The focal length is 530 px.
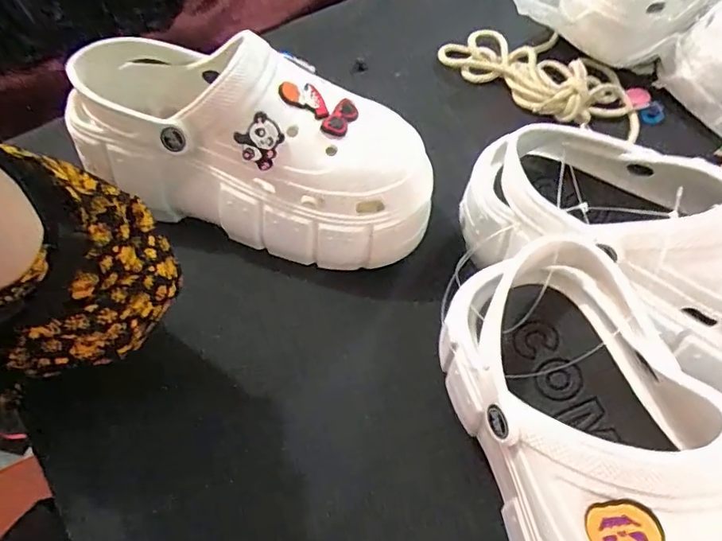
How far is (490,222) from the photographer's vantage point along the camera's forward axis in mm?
324

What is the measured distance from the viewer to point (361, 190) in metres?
0.323

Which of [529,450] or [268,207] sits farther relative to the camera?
[268,207]

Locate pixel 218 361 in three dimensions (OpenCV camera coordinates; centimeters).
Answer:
(-9.1, 5.8, 33.9)

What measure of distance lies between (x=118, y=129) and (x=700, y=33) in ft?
1.496

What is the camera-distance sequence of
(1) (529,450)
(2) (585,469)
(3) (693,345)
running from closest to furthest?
(2) (585,469), (1) (529,450), (3) (693,345)

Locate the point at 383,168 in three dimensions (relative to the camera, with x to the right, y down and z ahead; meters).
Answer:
(0.014, -0.061, 0.318)

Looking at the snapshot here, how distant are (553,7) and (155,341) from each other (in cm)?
43.4

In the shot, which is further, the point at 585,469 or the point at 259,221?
the point at 259,221

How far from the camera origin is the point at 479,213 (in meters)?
0.332

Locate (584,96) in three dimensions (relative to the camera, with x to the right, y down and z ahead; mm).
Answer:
(191, -148, 452)

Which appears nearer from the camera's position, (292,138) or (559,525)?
(559,525)

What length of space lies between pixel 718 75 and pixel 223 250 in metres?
0.407

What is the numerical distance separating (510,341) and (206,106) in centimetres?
22.3

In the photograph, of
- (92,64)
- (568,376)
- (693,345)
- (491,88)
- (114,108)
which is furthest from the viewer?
(491,88)

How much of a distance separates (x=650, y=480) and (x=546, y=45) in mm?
441

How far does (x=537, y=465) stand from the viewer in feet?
0.755

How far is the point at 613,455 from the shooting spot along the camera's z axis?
0.657ft

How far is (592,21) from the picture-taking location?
0.454 meters

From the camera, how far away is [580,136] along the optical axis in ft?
1.073

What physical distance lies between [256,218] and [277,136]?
6.2cm

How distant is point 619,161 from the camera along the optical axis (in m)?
0.331

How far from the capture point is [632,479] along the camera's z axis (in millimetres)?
197
